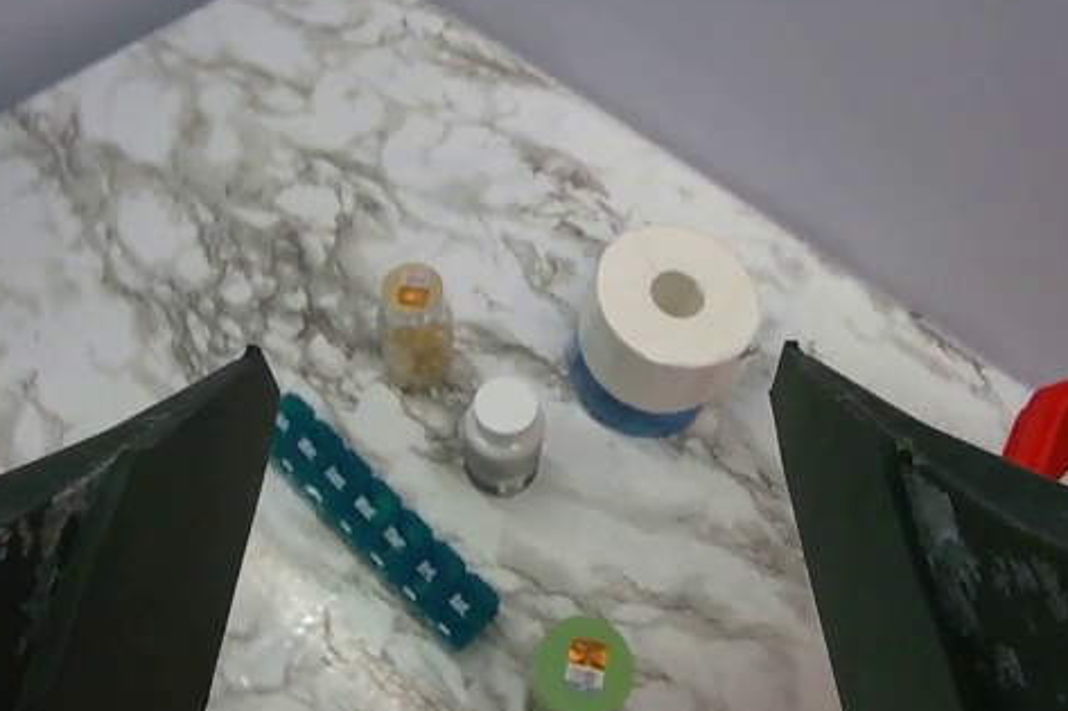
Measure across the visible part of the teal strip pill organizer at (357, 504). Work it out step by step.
Actual span ≈ 4.0 cm
Opposite edges: (350, 546), (398, 498)
Apparent span = √((398 − 350)² + (546 − 498)²) = 68 px
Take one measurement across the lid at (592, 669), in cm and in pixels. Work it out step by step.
Actual span ≈ 4.8 cm
Opposite edges: (534, 669), (633, 669)
Apparent span = 633 − 534 = 99 px
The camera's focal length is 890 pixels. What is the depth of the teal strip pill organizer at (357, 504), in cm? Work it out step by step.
Depth = focal length × actual span ÷ apparent span = 890 × 4.0 ÷ 68 = 52.4 cm
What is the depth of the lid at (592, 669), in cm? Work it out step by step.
Depth = focal length × actual span ÷ apparent span = 890 × 4.8 ÷ 99 = 43.2 cm
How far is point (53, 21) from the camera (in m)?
0.79
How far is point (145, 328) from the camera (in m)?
0.64
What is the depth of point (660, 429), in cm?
61.4
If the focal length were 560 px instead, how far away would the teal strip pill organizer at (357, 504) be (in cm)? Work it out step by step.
Depth = focal length × actual span ÷ apparent span = 560 × 4.0 ÷ 68 = 32.9 cm
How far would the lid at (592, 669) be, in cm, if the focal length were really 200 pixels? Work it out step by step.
Depth = focal length × actual span ÷ apparent span = 200 × 4.8 ÷ 99 = 9.7 cm
